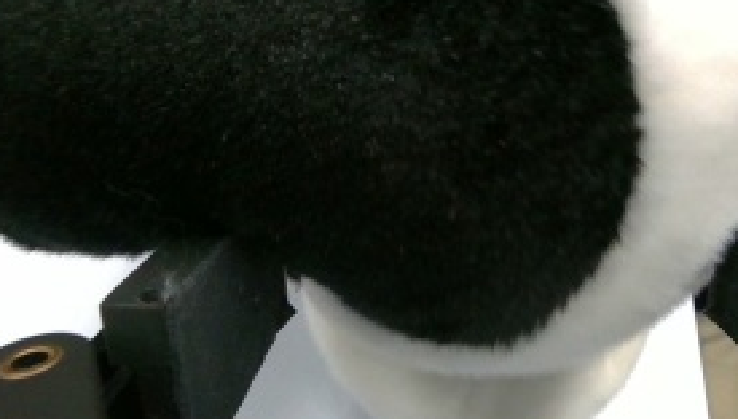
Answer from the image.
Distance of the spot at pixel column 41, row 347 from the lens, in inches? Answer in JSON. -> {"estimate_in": 2.8}
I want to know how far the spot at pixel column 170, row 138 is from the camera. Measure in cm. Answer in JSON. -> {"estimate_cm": 8.2}
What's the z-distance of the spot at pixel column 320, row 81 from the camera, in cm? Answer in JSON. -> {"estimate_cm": 7.5}
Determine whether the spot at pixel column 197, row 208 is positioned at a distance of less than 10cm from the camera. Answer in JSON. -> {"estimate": true}
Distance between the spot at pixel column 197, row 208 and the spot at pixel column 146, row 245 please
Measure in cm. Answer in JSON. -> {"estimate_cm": 1.4}
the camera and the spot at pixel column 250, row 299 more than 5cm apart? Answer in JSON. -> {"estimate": true}
